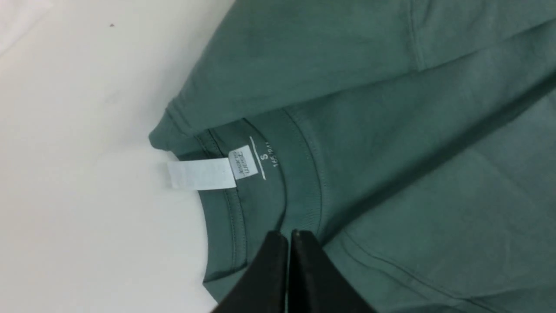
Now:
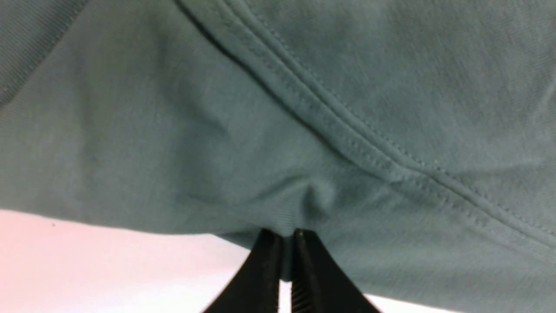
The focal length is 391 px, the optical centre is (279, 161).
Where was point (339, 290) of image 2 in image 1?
on the gripper
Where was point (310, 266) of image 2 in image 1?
on the gripper
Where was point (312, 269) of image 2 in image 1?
on the gripper
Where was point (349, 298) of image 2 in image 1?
on the gripper
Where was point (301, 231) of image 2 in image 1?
on the gripper
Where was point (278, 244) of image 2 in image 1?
on the gripper
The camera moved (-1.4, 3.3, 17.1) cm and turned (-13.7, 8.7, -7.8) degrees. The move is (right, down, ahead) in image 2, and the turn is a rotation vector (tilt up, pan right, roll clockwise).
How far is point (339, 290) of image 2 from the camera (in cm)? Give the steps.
In image 1: it moves with the camera, so can't triangulate
Depth ~ 8.2 cm
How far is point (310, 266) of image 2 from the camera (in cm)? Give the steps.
In image 1: it moves with the camera, so can't triangulate
Depth ~ 9.2 cm
